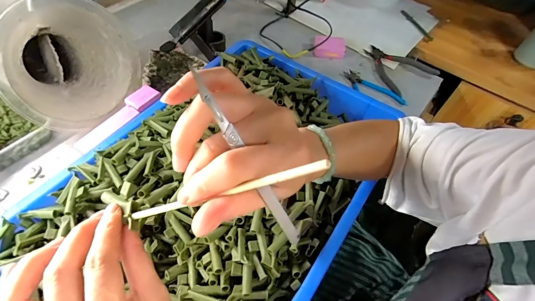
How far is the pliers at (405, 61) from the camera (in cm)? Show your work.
Edge pixels: (370, 45), (436, 75)
Actual size across the line of sight ≈ 18.0 cm
Size in the image = √((436 - 370)² + (75 - 45)²) = 72 px
Focal length ≈ 290 px
Depth = focal length · actual size / size in the image = 290 · 18.0 / 72 = 72.5 cm
